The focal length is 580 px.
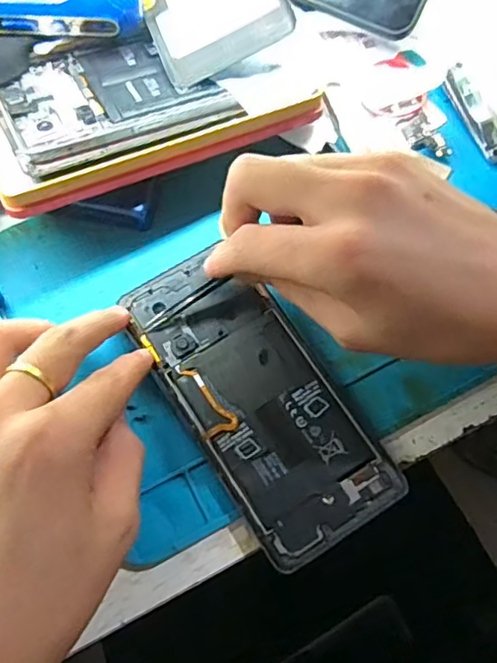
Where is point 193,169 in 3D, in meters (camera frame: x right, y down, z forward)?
(-0.031, -0.089, 0.329)

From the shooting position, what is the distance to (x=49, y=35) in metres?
0.32

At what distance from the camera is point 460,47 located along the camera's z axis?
1.352ft

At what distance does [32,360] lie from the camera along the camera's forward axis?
0.741 feet

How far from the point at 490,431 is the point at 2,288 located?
3.336ft

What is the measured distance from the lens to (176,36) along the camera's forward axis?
33.2 centimetres

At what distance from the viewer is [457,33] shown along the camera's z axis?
41.6cm

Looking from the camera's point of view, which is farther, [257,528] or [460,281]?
[257,528]

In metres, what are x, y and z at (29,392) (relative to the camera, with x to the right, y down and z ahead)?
(-0.083, 0.024, 0.216)

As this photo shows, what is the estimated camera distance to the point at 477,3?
1.341ft

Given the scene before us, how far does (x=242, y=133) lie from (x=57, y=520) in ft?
0.75

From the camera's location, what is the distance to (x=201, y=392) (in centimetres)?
28.2

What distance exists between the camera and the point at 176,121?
317 millimetres

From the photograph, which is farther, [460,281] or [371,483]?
[371,483]

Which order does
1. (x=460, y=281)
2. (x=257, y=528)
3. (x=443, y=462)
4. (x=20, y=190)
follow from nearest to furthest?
(x=460, y=281) → (x=257, y=528) → (x=20, y=190) → (x=443, y=462)

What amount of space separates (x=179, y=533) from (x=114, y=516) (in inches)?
2.23

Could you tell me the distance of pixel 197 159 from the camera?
326mm

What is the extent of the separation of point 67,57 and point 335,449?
26.3 cm

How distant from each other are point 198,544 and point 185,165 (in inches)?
7.87

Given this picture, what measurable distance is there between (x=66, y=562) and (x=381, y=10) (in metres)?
0.34

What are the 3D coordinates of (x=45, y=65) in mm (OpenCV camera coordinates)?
(-115, -148, 336)

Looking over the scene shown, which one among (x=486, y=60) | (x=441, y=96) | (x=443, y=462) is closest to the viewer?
(x=441, y=96)

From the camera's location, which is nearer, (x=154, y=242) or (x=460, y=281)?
(x=460, y=281)
